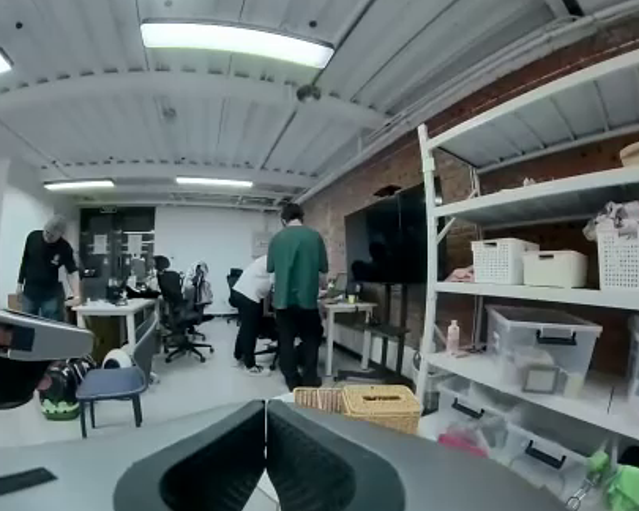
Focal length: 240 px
Prompt: camera distance: point (103, 290) less than point (474, 142)? Reply YES or NO.
Response: NO

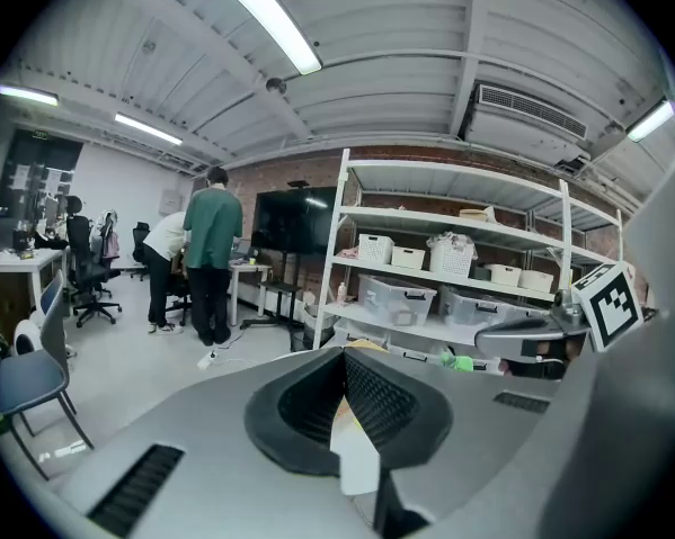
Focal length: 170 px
Prompt: camera distance: point (284, 233) less than point (442, 173)? Reply YES or NO.
Response: NO

